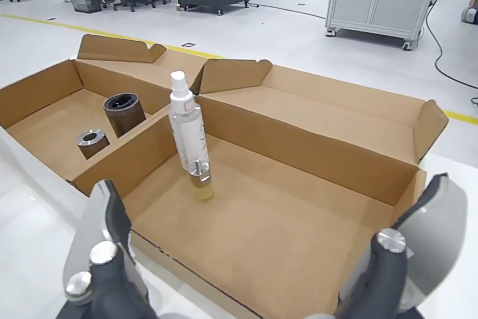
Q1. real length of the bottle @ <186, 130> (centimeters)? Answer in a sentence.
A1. Judging from the image, the bottle @ <186, 130> is about 11.6 centimeters long.

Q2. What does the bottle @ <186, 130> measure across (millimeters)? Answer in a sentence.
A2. From the image, the width of the bottle @ <186, 130> is estimated at 37 millimeters.

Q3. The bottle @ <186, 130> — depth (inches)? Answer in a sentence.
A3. The bottle @ <186, 130> has a depth from the camera of 12.5 inches.

